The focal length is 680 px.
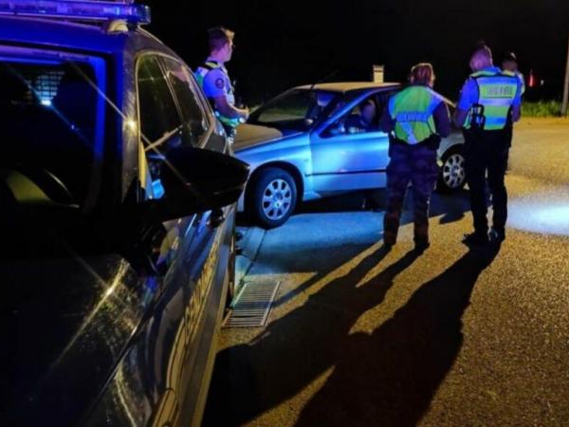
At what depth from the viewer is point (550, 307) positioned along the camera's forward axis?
4938mm

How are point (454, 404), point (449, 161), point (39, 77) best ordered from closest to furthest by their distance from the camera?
point (39, 77)
point (454, 404)
point (449, 161)

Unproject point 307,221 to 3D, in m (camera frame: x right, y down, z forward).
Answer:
(0.26, 0.09, 7.65)

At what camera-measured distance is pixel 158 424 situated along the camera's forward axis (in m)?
1.74

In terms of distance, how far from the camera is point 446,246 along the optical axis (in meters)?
6.58

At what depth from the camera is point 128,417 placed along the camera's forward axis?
1558 mm

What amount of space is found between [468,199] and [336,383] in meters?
5.44

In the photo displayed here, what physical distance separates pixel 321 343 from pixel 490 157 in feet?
10.0

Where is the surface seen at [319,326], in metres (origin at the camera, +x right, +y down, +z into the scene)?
(0.24, 0.77, 4.65)

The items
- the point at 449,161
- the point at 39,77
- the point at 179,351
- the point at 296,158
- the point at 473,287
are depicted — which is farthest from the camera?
the point at 449,161

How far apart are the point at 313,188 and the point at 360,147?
2.41 ft

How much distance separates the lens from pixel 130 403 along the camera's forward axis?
5.23ft

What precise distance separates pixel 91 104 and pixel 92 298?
1143 mm

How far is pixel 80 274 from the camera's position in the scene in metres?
1.90

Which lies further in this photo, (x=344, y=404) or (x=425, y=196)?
(x=425, y=196)

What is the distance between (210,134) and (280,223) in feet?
10.6

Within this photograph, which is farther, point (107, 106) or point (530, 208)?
point (530, 208)

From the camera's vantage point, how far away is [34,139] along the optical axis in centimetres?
273

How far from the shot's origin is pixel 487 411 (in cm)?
357

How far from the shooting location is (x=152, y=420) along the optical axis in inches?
66.0

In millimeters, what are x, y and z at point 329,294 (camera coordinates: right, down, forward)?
(348, 626, 5261)

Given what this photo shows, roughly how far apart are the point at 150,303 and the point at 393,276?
394cm
